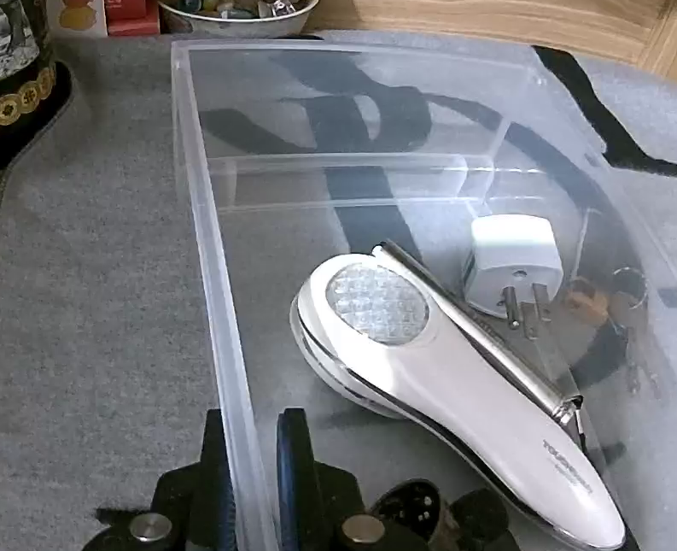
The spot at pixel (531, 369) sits 18.8 centimetres from the camera.
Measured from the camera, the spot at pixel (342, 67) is 19.8 centimetres away.
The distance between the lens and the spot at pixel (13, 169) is 19.2 centimetres.
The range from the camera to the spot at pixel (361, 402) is 17.0 centimetres.
